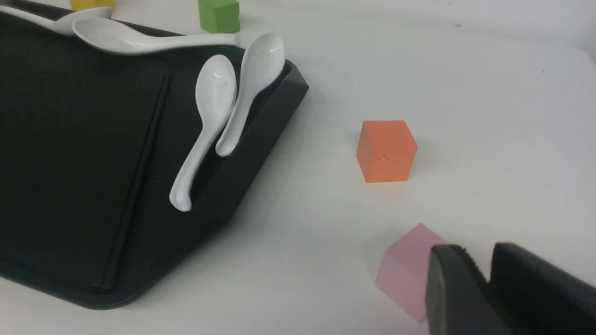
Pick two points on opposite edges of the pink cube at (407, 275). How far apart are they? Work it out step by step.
Real size ≈ 4.9 cm
Edge pixels: (399, 305), (422, 224)
Size in the image = √((422 − 399)² + (305 − 224)²) = 84 px
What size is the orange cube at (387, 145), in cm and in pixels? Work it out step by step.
Real size ≈ 4.6 cm
Edge pixels: (387, 121), (387, 181)
Size in the image = 181 − 121 = 60 px
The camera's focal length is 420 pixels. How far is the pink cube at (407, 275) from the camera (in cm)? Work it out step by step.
Distance = focal length × real size ÷ size in the image = 420 × 4.9 ÷ 84 = 24.5 cm
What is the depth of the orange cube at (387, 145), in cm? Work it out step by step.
Distance = focal length × real size ÷ size in the image = 420 × 4.6 ÷ 60 = 32.2 cm
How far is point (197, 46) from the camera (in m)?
0.439
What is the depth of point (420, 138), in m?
0.369
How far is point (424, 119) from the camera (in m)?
0.392
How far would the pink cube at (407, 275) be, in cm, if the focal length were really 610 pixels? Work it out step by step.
Distance = focal length × real size ÷ size in the image = 610 × 4.9 ÷ 84 = 35.6 cm
